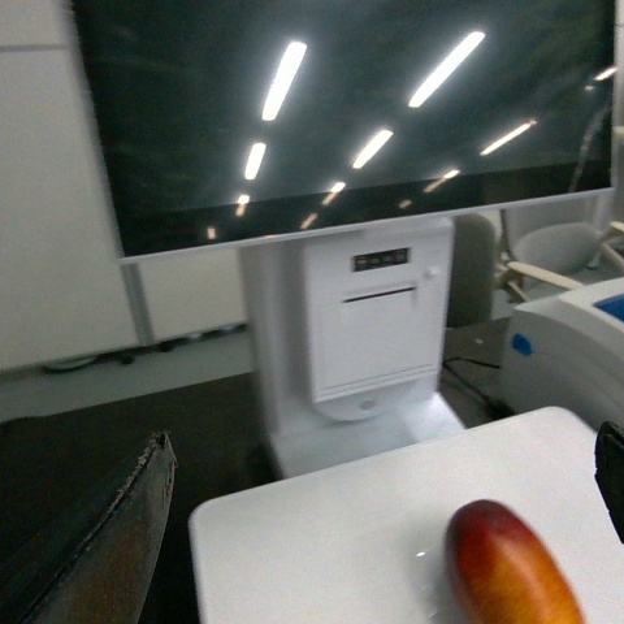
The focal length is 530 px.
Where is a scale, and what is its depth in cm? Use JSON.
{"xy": [377, 323], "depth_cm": 44.7}
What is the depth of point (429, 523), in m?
0.40
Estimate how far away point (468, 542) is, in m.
0.32
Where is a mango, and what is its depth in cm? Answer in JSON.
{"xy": [511, 566], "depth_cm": 30.2}
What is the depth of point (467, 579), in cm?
31.0
